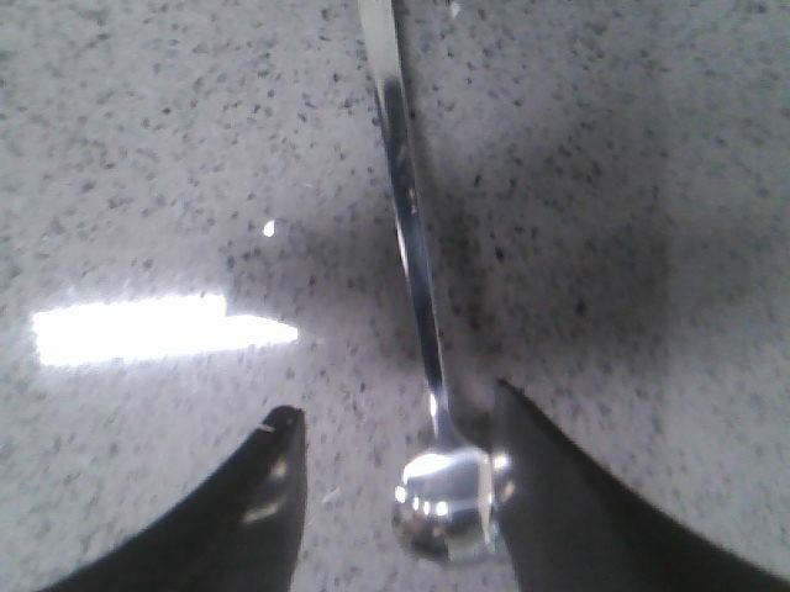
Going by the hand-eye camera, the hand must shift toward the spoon down.
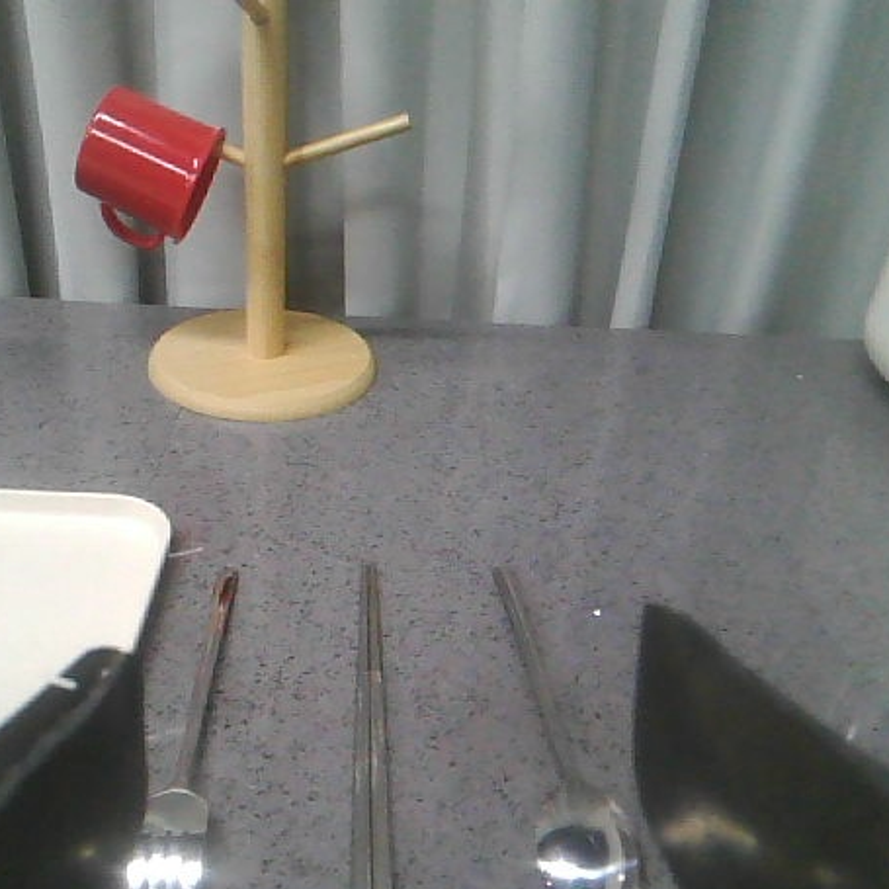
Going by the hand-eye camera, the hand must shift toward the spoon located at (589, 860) down.
